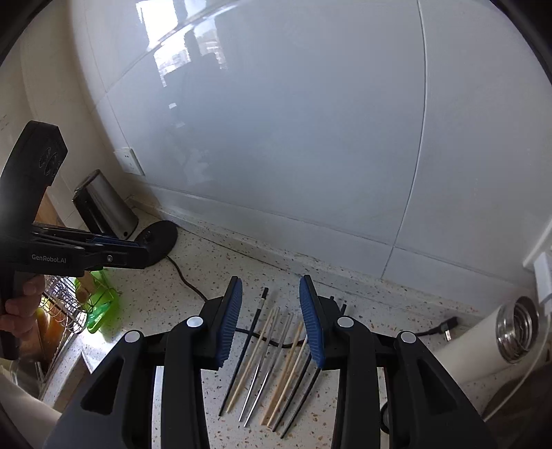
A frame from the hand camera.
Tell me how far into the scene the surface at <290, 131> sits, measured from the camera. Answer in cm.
21.2 cm
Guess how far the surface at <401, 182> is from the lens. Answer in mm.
182 mm
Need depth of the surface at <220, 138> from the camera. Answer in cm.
26.8 cm
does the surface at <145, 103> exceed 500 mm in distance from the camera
no
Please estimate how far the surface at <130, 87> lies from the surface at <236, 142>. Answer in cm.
27.5 cm
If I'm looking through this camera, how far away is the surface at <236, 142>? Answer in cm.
26.1 cm
